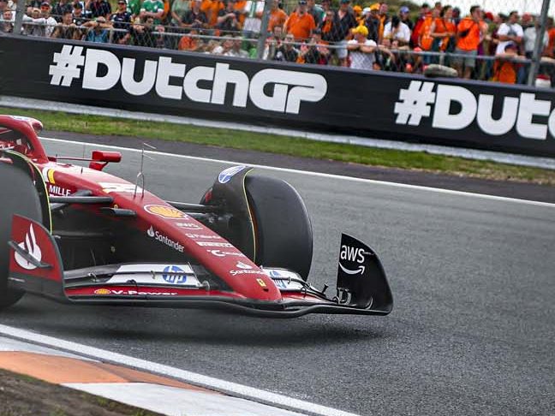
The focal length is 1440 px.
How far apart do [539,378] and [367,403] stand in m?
0.87

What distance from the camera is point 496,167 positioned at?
12262 mm

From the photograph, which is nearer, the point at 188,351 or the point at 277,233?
the point at 188,351

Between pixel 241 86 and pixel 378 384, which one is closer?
pixel 378 384

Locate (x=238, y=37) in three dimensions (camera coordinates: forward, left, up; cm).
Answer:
(1241, 34, 146)

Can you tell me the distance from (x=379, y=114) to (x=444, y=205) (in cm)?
289

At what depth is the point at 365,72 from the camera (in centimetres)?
1239

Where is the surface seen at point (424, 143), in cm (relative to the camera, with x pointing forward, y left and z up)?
(1261, -126, 56)

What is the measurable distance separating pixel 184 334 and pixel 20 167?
0.88m

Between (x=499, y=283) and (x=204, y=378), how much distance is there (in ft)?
9.18

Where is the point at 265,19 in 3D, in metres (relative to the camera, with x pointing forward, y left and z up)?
(12.70, 0.11, 1.65)

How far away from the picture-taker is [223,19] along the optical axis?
12.3 metres

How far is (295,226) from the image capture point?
237 inches

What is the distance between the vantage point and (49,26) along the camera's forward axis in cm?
1250

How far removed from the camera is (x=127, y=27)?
12452 mm

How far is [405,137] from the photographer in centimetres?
1263

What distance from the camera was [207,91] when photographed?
12903mm

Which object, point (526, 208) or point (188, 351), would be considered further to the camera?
point (526, 208)

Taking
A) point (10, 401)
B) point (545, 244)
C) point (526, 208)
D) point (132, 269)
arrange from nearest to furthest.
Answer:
1. point (10, 401)
2. point (132, 269)
3. point (545, 244)
4. point (526, 208)

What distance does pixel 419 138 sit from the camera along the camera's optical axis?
12598 millimetres

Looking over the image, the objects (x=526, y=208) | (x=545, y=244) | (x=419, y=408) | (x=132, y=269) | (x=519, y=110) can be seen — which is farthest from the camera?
(x=519, y=110)

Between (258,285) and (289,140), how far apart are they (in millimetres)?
7393

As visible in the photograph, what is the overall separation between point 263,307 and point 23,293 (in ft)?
2.87
